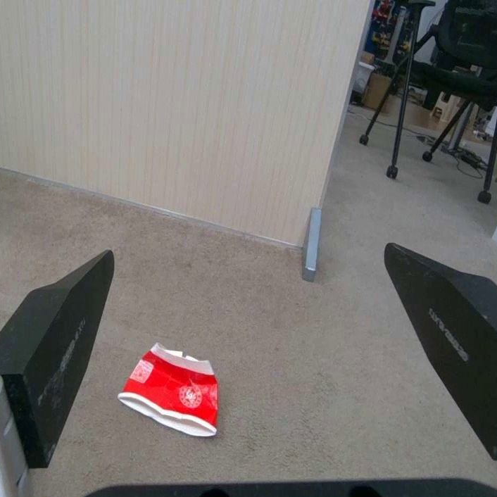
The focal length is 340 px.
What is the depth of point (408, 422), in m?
0.657
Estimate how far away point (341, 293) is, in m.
0.927
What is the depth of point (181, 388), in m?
0.585
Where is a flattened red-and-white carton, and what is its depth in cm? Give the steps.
Location: (172, 388)
Endpoints: (132, 372), (218, 406)
Size in pixels = sqrt((218 - 132)**2 + (406 - 372)**2) = 92 px
True size ~ 15.6 cm
Depth = focal length * true size / size in pixels = 340 * 15.6 / 92 = 57.7 cm
